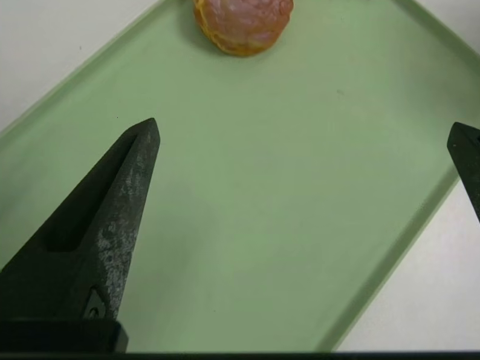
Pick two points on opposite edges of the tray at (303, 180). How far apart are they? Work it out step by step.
Actual size: about 27.0 cm
Opposite edges: (93, 57), (373, 294)
Size in pixels = sqrt((373 - 93)^2 + (294 - 57)^2) = 367 px
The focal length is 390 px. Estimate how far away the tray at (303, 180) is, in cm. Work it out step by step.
Distance = focal length * actual size / size in pixels = 390 * 27.0 / 367 = 28.7 cm
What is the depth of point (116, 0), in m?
0.312
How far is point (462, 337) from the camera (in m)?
0.286
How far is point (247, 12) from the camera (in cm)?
26.6
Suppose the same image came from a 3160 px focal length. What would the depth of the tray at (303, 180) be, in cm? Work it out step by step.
Distance = focal length * actual size / size in pixels = 3160 * 27.0 / 367 = 232.5 cm
